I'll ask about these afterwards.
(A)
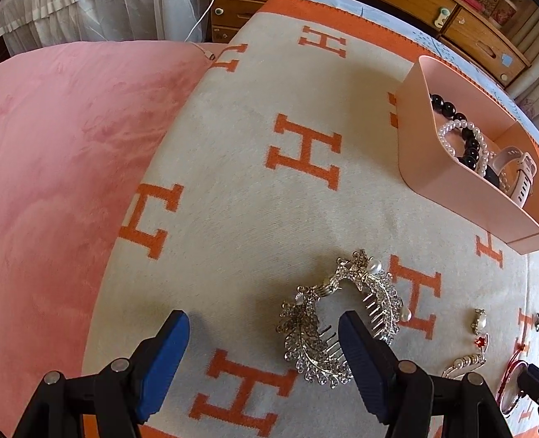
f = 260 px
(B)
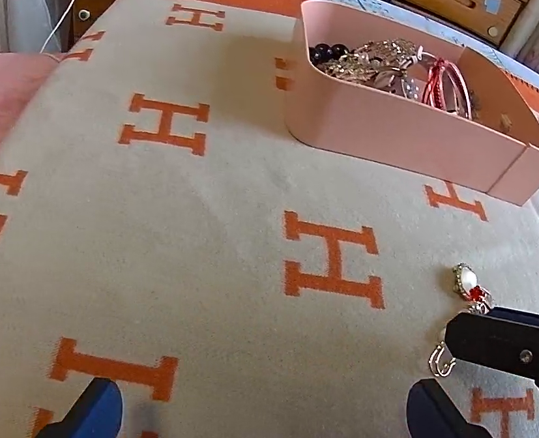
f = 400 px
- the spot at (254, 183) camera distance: 19.8 cm
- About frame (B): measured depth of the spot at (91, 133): 19.7 cm
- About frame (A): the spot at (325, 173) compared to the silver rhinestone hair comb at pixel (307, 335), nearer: the silver rhinestone hair comb at pixel (307, 335)
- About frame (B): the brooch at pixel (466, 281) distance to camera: 18.2 cm
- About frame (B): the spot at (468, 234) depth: 21.3 cm
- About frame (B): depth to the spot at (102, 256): 15.6 cm
